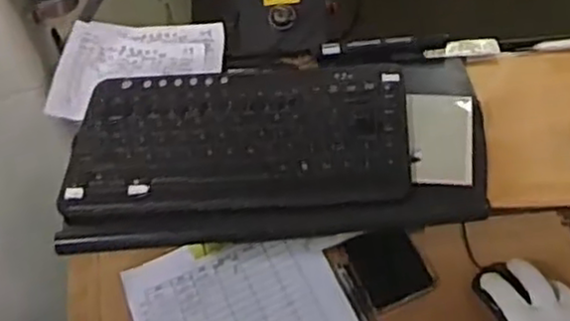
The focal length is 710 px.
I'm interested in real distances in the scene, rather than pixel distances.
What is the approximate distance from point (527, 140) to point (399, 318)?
23.8 cm

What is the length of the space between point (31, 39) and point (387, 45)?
457 millimetres

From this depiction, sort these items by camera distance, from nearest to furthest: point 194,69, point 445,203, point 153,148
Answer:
point 445,203 < point 153,148 < point 194,69

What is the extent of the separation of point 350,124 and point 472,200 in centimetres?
13.2

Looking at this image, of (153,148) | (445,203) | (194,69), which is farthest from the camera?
(194,69)

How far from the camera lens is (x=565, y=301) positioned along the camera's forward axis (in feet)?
2.253

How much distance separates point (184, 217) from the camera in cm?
65.6

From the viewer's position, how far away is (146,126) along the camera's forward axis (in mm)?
705

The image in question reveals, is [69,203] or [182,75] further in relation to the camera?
[182,75]

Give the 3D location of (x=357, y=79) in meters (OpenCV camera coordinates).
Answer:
(0.073, -0.080, 0.699)

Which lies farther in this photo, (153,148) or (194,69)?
(194,69)

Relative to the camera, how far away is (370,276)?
2.577 ft

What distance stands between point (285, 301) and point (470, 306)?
197mm

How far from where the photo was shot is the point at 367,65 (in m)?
0.720

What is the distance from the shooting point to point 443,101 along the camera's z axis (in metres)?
0.685

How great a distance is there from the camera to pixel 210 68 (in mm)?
771

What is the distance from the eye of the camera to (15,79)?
38.08 inches

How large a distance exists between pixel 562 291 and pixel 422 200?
19.0cm

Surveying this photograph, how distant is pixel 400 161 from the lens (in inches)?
25.35

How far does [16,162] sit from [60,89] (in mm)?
367

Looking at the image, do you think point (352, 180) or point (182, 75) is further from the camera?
point (182, 75)

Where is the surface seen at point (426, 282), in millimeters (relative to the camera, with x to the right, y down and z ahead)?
(154, 132, 777)

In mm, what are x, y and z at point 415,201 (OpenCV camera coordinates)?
(117, 36, 633)
